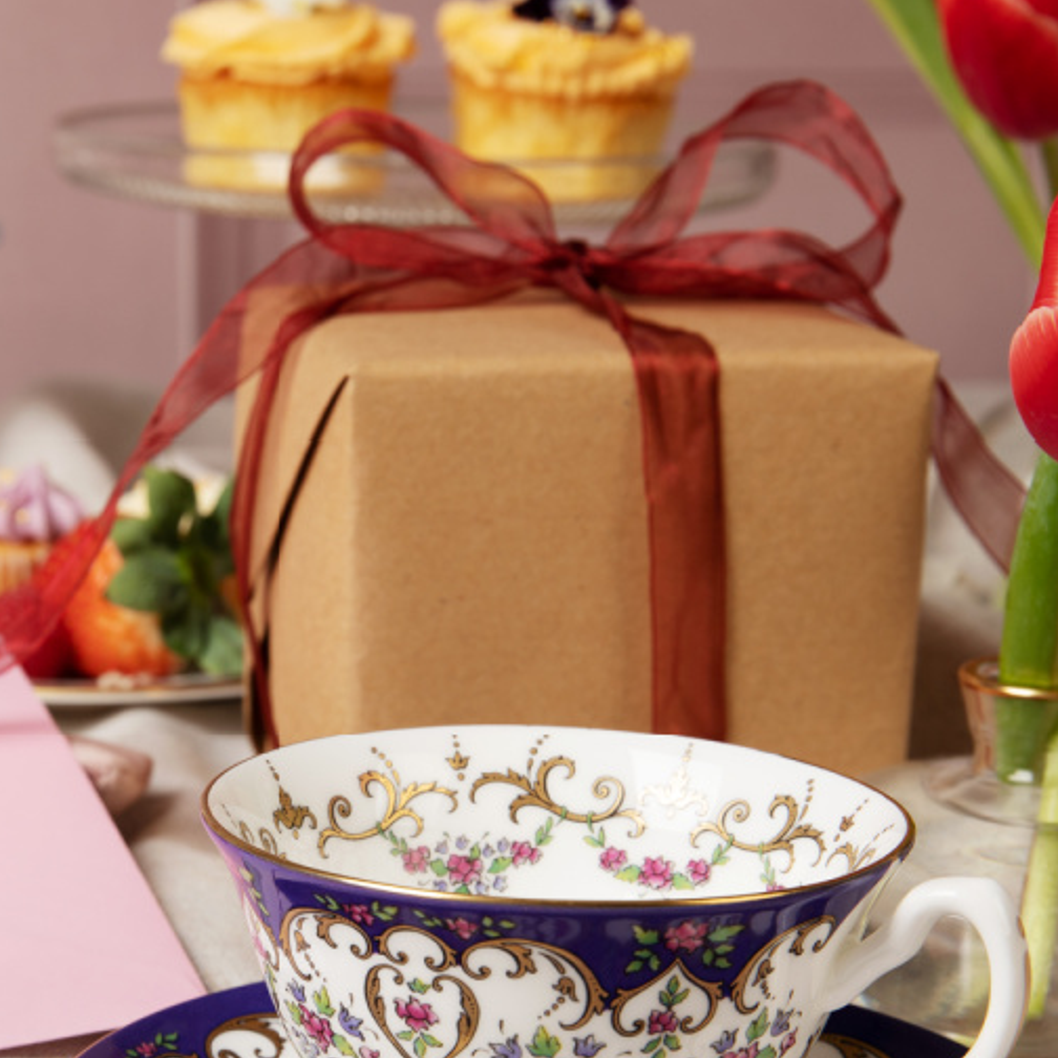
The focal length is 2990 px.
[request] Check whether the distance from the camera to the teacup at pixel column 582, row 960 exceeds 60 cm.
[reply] No.
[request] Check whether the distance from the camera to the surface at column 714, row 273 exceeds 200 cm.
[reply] No.
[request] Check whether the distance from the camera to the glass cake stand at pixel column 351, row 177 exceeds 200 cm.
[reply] No.
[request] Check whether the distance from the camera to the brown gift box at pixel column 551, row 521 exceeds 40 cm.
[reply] Yes.
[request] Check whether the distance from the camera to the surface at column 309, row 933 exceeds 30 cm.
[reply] Yes.
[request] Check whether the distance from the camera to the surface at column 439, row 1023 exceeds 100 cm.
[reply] No.
